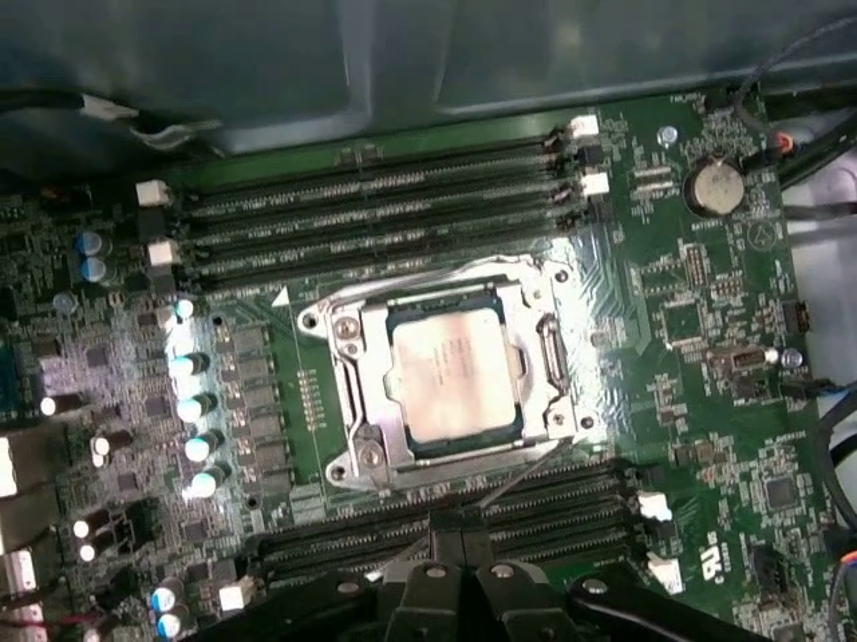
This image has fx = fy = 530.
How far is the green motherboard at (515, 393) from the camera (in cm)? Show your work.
Physical size ≈ 27.6 cm
Edges: (68, 447), (804, 359)
Apparent size = sqrt((804 - 68)^2 + (447 - 359)^2) = 741 px
Distance from the camera = focal length * physical size / apparent size = 530 * 27.6 / 741 = 19.7 cm
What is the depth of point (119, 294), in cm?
18.4
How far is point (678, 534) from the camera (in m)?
0.205
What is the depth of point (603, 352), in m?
0.202
